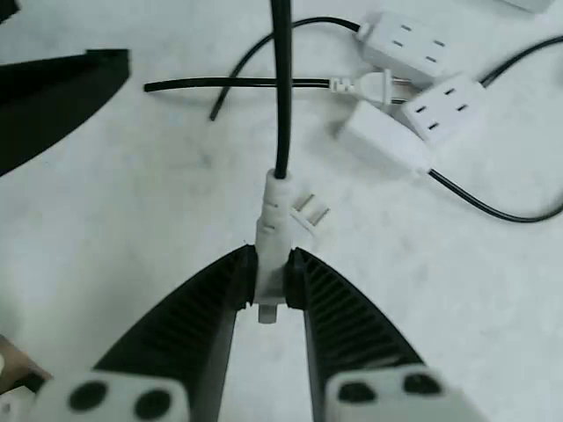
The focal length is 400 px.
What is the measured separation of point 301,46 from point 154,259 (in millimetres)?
171

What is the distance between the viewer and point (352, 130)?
0.750 ft

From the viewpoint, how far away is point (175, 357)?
84 mm

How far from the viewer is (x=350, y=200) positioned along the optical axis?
0.813ft

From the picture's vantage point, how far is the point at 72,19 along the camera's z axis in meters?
0.296

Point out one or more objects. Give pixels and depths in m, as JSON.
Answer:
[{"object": "white outlet", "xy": [413, 40], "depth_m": 0.241}, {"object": "white two-prong plug", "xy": [274, 230], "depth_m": 0.131}]

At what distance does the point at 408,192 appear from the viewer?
0.247 metres

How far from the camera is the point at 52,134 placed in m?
0.126

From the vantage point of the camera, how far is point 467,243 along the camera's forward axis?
9.41 inches

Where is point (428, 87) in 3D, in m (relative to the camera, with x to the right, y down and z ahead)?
(0.091, -0.071, 0.241)

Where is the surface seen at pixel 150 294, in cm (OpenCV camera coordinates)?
(-7.7, 5.4, 24.5)

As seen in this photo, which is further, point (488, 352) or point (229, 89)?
point (229, 89)

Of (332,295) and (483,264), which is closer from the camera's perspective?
(332,295)

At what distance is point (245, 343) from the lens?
9.32 inches

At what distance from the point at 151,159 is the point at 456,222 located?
0.646 ft

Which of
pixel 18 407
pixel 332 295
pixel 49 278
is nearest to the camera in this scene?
pixel 332 295

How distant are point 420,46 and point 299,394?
0.216 meters

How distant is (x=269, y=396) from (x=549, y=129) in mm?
234
